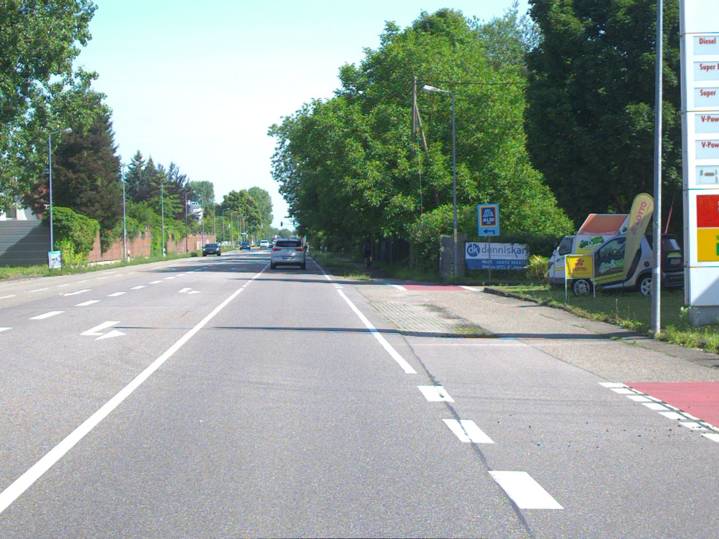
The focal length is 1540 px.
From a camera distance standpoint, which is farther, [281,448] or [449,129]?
[449,129]

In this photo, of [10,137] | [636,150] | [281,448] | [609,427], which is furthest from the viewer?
[10,137]

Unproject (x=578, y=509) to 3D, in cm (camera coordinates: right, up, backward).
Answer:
(123, -134, -868)

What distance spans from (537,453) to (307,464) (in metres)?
1.76

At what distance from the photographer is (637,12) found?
175 ft

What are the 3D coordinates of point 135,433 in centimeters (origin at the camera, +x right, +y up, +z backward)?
(-173, -125, -1186)

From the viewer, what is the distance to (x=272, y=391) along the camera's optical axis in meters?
15.1

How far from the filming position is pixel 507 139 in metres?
74.1

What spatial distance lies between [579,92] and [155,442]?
44293 mm

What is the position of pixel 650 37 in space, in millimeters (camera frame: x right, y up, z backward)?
(9996, 7949, -52985)

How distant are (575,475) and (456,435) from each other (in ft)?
6.63

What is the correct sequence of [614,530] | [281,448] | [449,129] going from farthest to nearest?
[449,129] > [281,448] > [614,530]

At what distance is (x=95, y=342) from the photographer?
21588 millimetres

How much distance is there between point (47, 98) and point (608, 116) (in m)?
32.3

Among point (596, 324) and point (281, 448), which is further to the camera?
point (596, 324)

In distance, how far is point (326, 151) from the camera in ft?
237

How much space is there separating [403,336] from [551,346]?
298cm

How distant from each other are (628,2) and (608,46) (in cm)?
179

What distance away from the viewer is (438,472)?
9888mm

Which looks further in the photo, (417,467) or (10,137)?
(10,137)

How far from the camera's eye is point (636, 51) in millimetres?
53056

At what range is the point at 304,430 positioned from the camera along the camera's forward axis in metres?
12.1

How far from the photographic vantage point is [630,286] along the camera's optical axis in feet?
118
